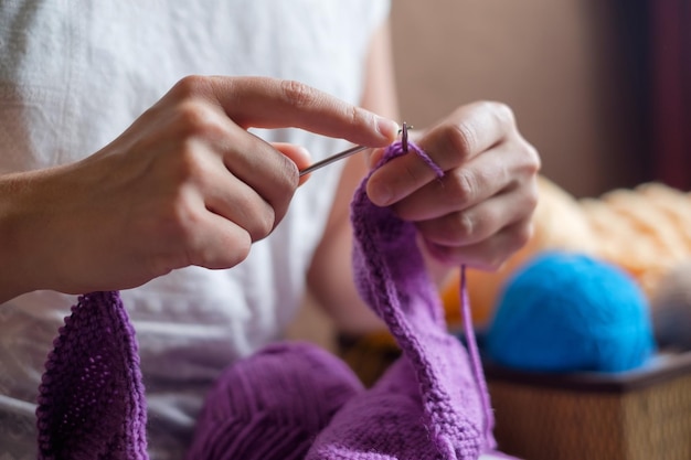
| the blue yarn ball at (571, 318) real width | 9 cm |
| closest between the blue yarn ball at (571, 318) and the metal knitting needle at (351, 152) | The metal knitting needle |
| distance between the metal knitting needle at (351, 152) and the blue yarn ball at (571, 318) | 26 cm |
